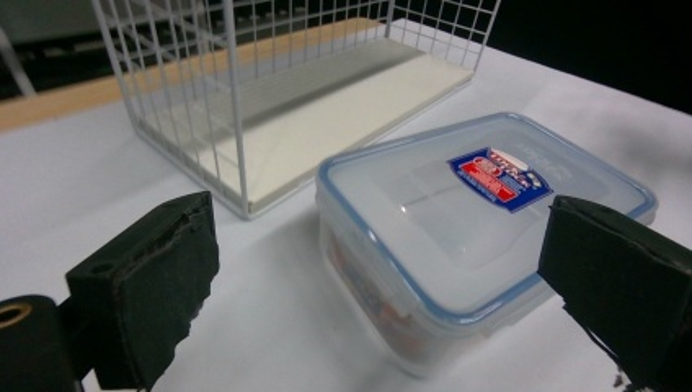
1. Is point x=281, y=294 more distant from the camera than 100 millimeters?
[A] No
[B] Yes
B
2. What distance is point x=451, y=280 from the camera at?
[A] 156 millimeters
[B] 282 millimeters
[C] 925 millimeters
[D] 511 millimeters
A
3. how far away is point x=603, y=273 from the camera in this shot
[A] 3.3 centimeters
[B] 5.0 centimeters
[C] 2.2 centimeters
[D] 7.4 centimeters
D
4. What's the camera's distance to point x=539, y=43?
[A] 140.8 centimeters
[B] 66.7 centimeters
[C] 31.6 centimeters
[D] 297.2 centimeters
B
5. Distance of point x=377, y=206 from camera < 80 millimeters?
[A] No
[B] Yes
A
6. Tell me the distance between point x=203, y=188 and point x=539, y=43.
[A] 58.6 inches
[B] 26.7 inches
B
